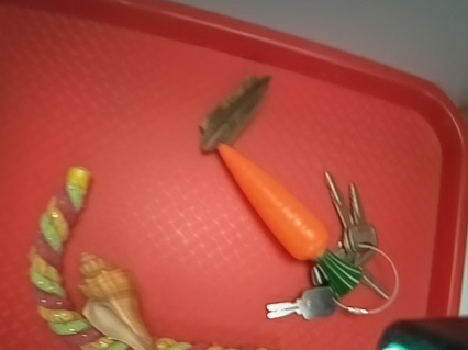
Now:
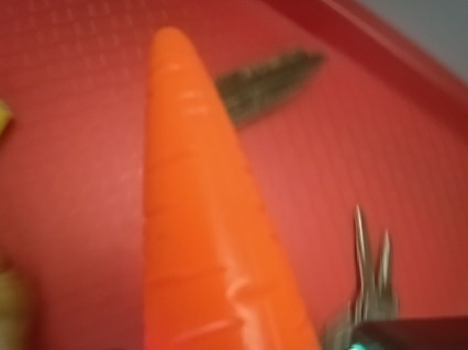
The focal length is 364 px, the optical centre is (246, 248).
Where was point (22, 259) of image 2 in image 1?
[119, 262]
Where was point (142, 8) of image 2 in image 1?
[148, 83]
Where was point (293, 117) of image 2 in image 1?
[266, 125]
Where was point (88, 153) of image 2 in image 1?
[142, 185]
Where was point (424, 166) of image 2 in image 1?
[367, 131]
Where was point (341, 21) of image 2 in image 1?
[279, 51]
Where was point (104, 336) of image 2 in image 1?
[183, 298]
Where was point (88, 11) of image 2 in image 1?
[115, 95]
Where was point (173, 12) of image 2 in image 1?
[168, 80]
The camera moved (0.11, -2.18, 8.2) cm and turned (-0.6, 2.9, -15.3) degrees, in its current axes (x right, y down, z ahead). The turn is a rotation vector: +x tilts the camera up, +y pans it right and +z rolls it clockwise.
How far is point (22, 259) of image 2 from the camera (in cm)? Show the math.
Same point in image 1: (119, 262)
Lens distortion: too large to triangulate
Estimated depth ≈ 14.9 cm
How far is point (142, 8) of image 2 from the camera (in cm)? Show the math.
Same point in image 1: (148, 83)
Lens distortion: too large to triangulate
Estimated depth ≈ 16.0 cm
